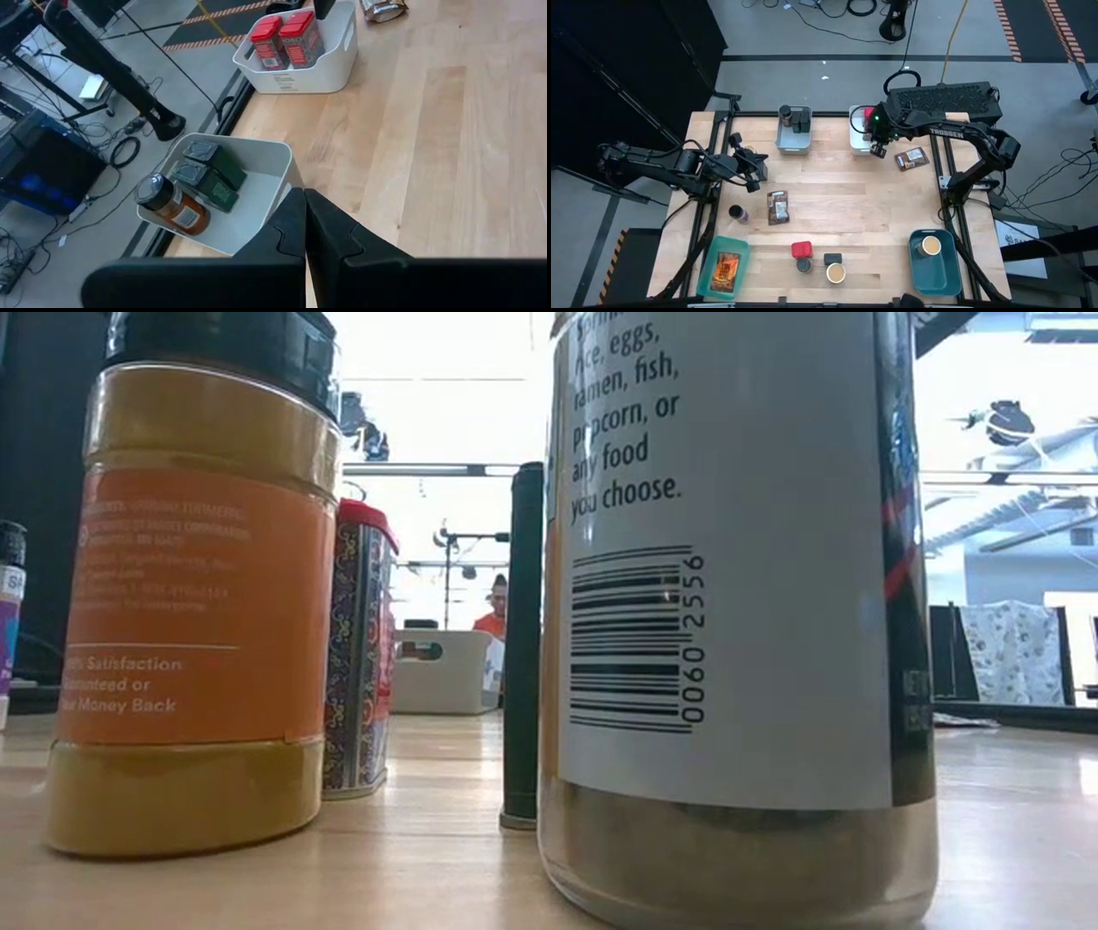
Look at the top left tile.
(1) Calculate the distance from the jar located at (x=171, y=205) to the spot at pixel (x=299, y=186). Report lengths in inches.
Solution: 6.3 inches
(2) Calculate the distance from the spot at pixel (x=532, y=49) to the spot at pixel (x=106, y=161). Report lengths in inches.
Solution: 99.6 inches
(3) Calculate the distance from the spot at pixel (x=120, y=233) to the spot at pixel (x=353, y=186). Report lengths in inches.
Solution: 69.1 inches
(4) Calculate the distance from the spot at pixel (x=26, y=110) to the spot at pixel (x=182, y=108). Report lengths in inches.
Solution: 42.9 inches
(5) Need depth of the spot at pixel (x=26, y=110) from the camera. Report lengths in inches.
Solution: 78.3 inches
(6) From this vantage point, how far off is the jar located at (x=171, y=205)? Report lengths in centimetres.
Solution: 34.1 centimetres
